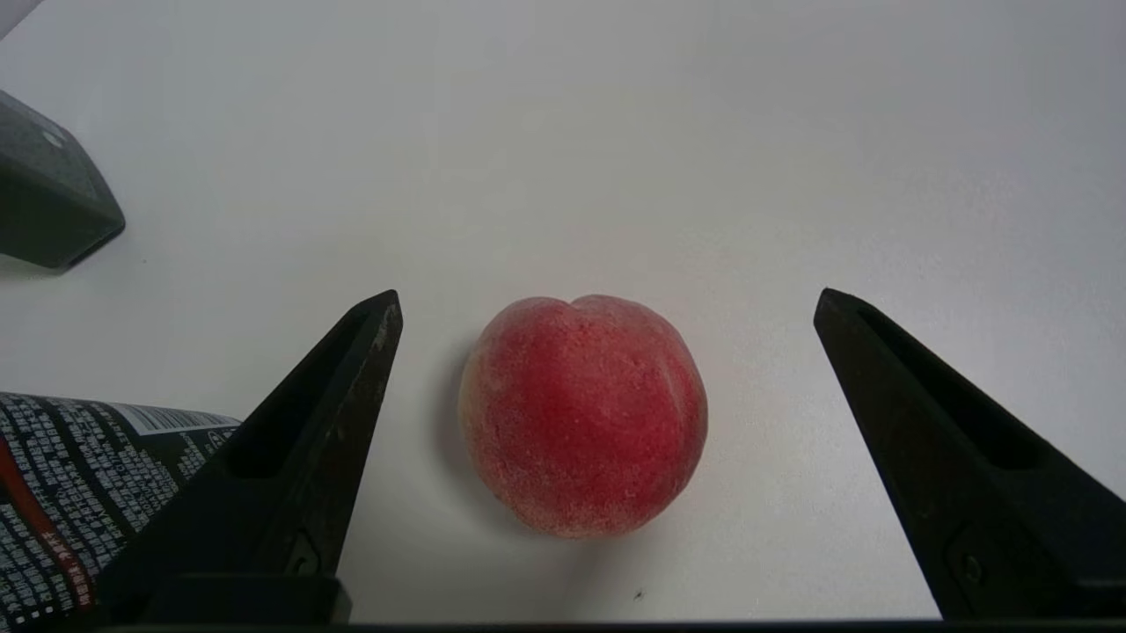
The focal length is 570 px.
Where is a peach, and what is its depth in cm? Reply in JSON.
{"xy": [581, 398], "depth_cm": 14.4}
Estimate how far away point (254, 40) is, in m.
0.27
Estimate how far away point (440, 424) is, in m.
0.22
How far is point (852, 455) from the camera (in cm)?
20.1
